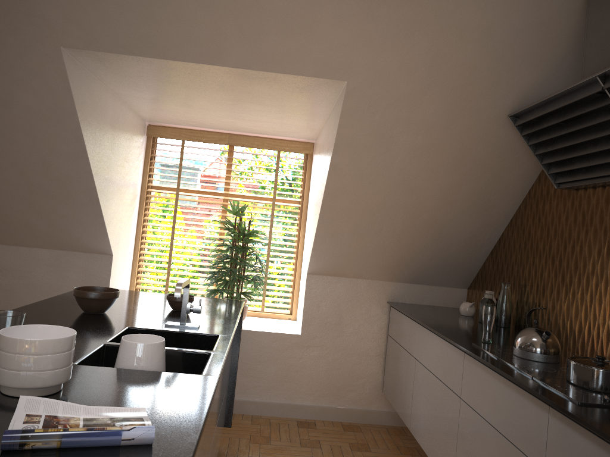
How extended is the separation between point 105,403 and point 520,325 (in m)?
2.63

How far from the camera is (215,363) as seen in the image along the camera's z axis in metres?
1.80

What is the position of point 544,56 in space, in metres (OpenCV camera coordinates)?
(1.17, -0.74, 2.59)

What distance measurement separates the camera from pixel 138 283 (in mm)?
4560

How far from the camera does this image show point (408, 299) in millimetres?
4067

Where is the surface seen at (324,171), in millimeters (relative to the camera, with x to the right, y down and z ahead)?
(130, -224, 3426)

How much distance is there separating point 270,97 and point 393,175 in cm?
89

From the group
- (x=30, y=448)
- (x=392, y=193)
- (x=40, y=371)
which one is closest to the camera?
(x=30, y=448)

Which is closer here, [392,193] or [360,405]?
[392,193]

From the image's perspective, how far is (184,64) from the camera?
8.94ft

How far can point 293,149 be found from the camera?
4.58m

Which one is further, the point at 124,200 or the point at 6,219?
the point at 124,200

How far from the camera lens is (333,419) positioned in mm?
3972

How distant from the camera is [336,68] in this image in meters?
2.68

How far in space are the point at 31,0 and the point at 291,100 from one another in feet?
4.82

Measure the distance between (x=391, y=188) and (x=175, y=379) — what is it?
81.4 inches

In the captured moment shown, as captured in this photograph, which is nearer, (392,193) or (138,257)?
(392,193)

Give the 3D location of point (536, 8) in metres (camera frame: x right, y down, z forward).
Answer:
(1.06, -0.91, 2.41)

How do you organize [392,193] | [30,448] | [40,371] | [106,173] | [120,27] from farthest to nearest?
[106,173], [392,193], [120,27], [40,371], [30,448]

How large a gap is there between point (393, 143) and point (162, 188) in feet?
7.81

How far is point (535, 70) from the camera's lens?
2651 mm

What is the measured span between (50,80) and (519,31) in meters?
2.38

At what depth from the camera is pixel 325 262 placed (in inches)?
154
